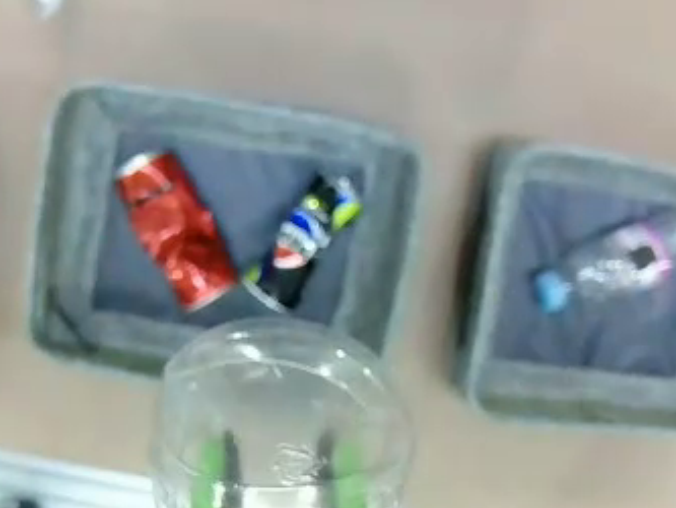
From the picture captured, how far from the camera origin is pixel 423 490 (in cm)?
67.5

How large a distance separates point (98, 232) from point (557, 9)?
0.446 meters

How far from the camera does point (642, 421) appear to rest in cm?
61.7

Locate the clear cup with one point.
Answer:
[281,443]

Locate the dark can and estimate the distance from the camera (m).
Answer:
(307,242), 0.579 m

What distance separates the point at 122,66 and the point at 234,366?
1.694 ft

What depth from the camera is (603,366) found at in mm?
669

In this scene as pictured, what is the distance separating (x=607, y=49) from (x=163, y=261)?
1.421ft

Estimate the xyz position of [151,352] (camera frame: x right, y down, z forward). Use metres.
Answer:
(-0.159, 0.084, 0.619)

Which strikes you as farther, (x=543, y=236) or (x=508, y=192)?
(x=543, y=236)

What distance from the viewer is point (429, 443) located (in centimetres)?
66.9

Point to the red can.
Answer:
[169, 228]

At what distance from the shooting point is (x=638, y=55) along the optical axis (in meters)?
0.637

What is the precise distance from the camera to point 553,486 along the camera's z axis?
690 mm

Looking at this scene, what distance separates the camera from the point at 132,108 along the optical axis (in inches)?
23.20

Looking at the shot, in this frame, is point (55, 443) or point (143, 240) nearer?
point (143, 240)

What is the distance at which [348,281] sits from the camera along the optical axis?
0.630m

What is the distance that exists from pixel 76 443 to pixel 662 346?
0.561 metres

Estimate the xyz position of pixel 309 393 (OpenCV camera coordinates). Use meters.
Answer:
(-0.005, 0.024, 0.130)

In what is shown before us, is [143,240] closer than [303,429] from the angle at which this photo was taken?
No
